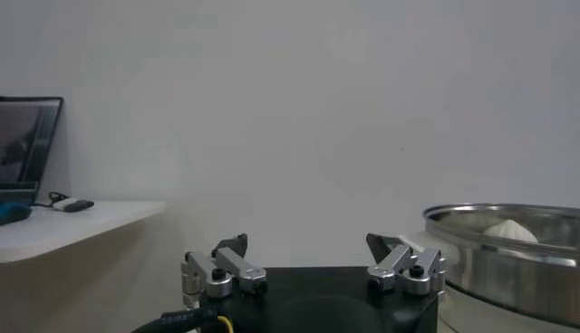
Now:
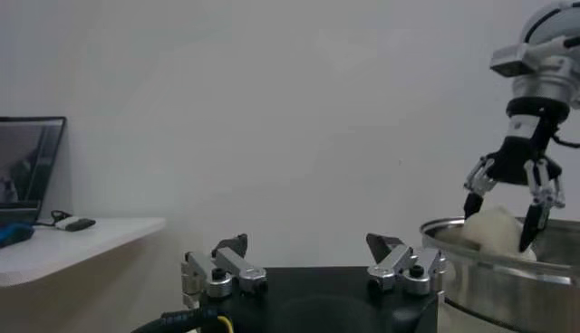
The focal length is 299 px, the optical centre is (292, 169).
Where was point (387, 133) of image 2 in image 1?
[390, 119]
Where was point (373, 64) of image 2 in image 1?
[378, 48]
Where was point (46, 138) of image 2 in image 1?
[43, 119]
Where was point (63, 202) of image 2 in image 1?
[61, 183]
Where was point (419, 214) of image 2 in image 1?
[420, 202]
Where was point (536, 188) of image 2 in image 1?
moved
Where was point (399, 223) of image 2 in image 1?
[400, 210]
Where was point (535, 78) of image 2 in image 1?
moved
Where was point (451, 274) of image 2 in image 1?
[455, 258]
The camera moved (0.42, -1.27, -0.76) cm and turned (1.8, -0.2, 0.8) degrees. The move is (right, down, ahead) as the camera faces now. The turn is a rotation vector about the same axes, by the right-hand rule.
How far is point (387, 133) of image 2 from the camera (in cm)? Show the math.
Match in image 1: (390, 119)
Lens distortion: small
Corrected for the turn = (390, 119) rotated by (-1.8, 0.2, -0.8) degrees = (390, 127)
Disparity in y = 127 - 133 = -6 px, too small to triangulate
Depth by eye: about 66.1 cm
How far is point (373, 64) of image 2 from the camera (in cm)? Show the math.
Match in image 1: (378, 48)
Lens distortion: small
Corrected for the turn = (378, 48) rotated by (-1.8, 0.2, -0.8) degrees = (376, 58)
Disparity in y = 58 - 64 = -6 px, too small to triangulate
Depth by eye: about 65.7 cm
